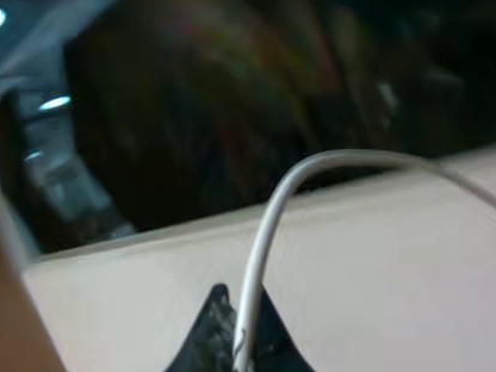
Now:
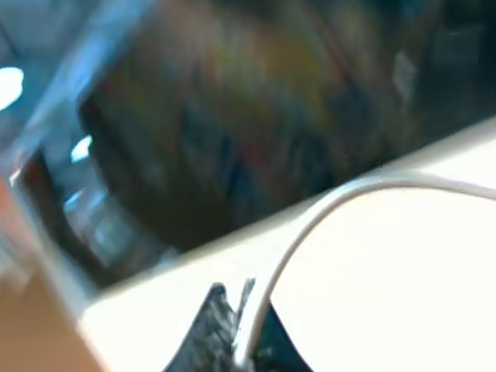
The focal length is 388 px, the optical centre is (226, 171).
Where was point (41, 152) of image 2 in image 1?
[10, 97]
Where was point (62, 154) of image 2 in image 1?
[35, 102]
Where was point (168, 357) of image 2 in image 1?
[107, 329]
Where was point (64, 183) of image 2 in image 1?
[30, 136]
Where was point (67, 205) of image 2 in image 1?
[27, 160]
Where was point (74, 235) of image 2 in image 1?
[31, 191]
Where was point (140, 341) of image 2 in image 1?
[80, 309]
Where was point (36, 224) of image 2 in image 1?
out of view
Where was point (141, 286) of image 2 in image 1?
[93, 254]
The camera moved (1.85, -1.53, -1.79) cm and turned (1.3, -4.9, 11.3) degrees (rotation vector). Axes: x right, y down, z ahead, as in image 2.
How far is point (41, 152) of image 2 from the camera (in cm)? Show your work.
In image 1: (10, 97)
Lens distortion: small
Corrected for the turn = (10, 97) rotated by (-1.3, 4.9, -11.3) degrees = (43, 148)
Disparity in y = 148 − 152 = -4 px, too small to triangulate
Estimated depth ≈ 106.3 cm
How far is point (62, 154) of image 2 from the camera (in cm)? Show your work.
In image 1: (35, 102)
Lens distortion: small
Corrected for the turn = (35, 102) rotated by (-1.3, 4.9, -11.3) degrees = (66, 147)
Disparity in y = 147 − 154 = -7 px, too small to triangulate
Estimated depth ≈ 102.7 cm
